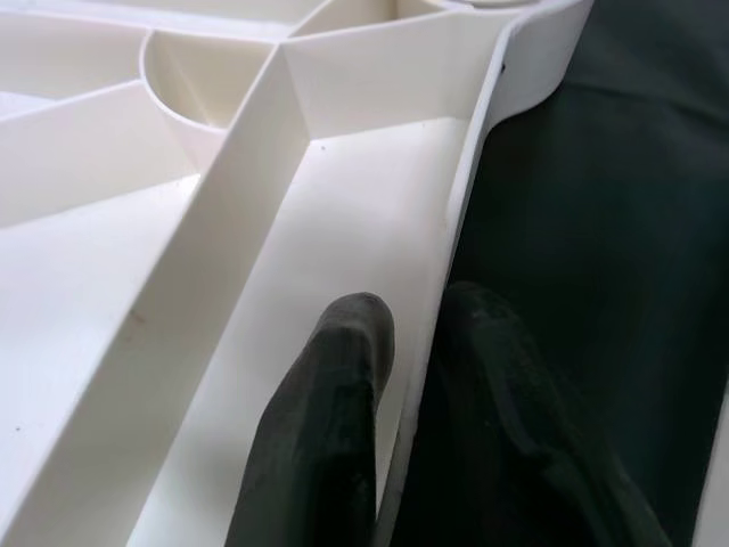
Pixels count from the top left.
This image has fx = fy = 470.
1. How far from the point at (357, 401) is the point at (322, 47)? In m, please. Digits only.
0.126
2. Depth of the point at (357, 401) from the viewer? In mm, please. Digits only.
63
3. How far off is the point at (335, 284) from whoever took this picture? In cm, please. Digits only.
14.4
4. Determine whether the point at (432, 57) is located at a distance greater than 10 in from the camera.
No.
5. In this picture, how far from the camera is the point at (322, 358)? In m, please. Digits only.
0.068
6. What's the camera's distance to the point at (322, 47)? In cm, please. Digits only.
15.0
